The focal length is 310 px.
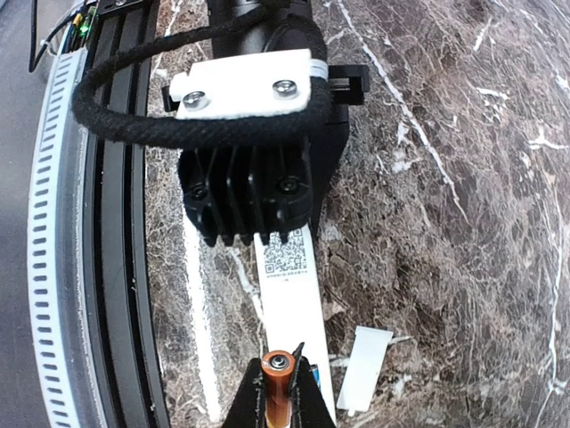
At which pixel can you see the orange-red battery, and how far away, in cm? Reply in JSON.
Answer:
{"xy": [277, 394], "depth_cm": 8.5}

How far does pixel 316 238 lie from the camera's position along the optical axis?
20.6 cm

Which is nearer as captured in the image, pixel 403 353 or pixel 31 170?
pixel 403 353

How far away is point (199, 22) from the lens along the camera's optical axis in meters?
0.250

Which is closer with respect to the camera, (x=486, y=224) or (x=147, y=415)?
(x=147, y=415)

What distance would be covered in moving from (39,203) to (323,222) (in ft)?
0.799

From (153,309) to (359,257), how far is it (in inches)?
5.89

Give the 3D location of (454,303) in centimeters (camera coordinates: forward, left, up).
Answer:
(19.2, -13.1, -6.5)

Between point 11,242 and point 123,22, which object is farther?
point 123,22

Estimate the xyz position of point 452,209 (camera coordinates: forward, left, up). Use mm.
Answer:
(206, -134, 4)

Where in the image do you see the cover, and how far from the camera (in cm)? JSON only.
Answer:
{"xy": [363, 367], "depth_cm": 18.5}

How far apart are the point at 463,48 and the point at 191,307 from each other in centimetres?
34.2

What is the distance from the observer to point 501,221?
203 mm

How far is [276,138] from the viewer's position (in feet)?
0.220

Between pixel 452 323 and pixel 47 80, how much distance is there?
442 mm

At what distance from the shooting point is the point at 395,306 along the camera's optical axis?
0.638ft

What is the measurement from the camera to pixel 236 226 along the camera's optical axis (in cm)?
7.7

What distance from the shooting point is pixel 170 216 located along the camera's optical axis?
0.212 meters

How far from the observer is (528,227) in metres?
0.200
